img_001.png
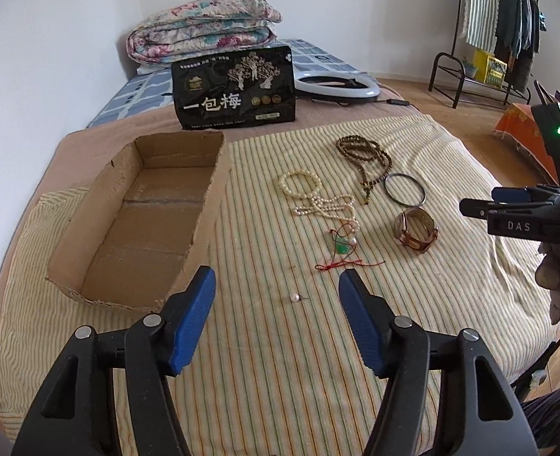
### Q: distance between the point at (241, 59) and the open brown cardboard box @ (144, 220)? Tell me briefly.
Somewhere around 33.0 cm.

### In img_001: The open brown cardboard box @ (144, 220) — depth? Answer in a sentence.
The camera is 29.6 cm from the open brown cardboard box @ (144, 220).

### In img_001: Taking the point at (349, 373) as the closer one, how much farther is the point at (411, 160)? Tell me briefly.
18.7 cm.

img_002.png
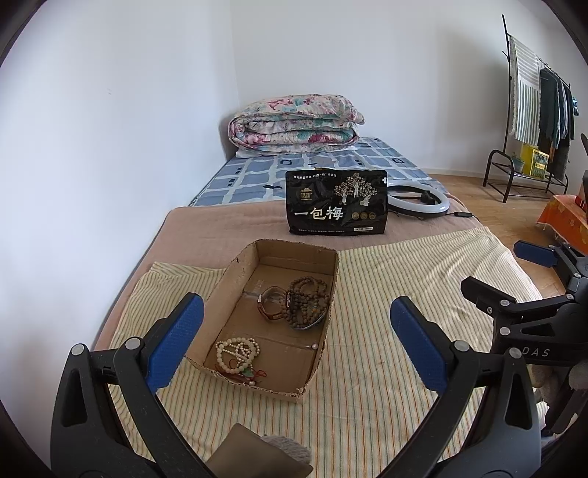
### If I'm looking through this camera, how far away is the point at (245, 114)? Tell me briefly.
Roughly 104.8 cm.

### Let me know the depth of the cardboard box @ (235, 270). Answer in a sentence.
The camera is 38.3 cm from the cardboard box @ (235, 270).

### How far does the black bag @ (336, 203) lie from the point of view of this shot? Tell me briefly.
51.0 cm, roughly.

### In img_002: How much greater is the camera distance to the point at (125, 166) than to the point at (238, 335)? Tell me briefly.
11.8 cm, approximately.

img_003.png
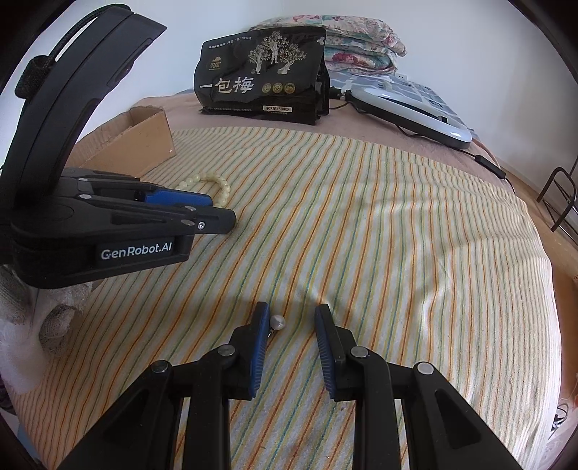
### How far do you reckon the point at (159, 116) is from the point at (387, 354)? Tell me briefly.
29.4 cm or so.

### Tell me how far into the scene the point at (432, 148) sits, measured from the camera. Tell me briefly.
Approximately 25.5 cm.

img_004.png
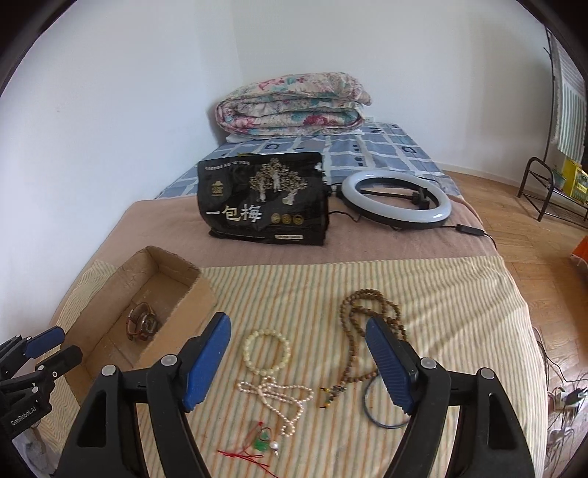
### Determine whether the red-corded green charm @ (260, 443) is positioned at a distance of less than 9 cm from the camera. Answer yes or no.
no

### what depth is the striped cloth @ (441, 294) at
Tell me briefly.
About 26.9 cm.

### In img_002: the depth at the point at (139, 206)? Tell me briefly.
50.6 cm or so.

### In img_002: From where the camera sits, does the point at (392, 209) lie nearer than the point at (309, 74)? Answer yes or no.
yes

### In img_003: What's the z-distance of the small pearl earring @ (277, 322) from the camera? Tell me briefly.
Estimated at 11.4 cm.

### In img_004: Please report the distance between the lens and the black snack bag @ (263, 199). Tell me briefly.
Close to 36.5 cm.

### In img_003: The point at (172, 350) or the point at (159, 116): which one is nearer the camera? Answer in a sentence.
The point at (172, 350) is closest.

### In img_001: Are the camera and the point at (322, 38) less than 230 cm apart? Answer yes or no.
yes

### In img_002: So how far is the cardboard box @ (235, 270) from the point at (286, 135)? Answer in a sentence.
That's roughly 96.9 cm.

